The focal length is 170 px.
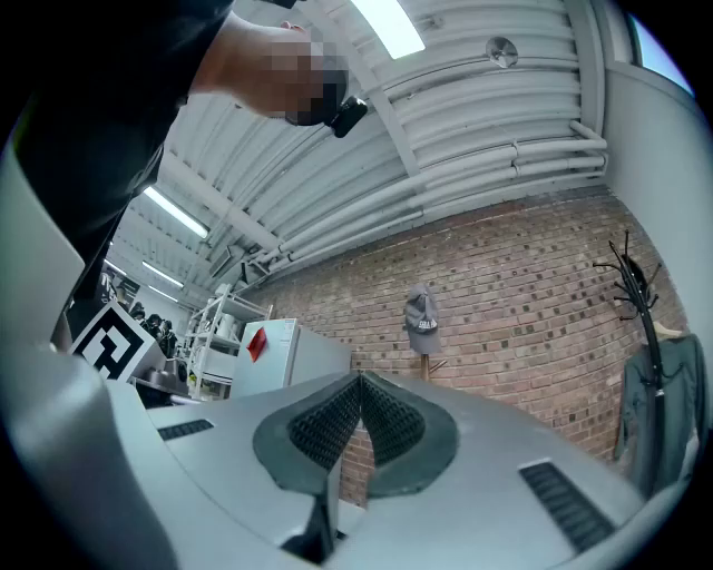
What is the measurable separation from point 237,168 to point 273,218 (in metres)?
0.769

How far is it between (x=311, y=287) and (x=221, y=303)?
105.8 cm

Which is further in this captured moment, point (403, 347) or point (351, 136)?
point (351, 136)

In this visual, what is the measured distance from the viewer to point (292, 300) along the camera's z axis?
2.038m

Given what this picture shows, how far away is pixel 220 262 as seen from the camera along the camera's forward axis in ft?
8.201

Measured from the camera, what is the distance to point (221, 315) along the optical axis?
1.633m

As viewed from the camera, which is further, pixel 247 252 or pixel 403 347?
pixel 247 252

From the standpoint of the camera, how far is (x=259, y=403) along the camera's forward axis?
0.195 feet

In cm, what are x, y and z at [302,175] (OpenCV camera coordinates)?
(-55.4, -110.8, 149.5)

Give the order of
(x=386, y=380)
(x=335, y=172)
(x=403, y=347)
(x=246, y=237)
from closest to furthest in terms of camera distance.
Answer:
(x=386, y=380)
(x=403, y=347)
(x=335, y=172)
(x=246, y=237)

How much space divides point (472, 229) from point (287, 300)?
2.153 meters

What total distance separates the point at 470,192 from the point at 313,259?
187.5cm

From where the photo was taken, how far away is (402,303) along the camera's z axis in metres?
1.199

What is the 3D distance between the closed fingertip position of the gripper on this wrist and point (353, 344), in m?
1.216

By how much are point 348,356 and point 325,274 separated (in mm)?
1049

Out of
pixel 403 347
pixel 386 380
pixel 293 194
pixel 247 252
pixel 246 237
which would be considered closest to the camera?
pixel 386 380

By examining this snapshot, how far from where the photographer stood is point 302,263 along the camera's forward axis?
2258mm

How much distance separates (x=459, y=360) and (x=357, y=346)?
70.9cm

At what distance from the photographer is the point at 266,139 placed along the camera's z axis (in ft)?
3.803

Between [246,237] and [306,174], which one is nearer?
[306,174]

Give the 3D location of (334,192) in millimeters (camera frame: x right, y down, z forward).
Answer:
(-234, -977, 1648)

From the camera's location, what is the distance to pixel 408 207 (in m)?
1.306

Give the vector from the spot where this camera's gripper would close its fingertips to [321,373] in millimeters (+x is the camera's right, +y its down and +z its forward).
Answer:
(-189, 446, 747)

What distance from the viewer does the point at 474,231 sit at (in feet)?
3.736

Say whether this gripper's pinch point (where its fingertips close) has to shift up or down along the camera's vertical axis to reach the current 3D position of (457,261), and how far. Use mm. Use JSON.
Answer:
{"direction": "up", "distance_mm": 218}

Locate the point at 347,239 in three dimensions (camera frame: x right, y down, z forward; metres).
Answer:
(-0.099, -0.445, 1.667)

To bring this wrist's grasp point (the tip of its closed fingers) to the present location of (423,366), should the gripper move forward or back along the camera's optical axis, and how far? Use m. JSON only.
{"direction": "forward", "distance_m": 0.507}
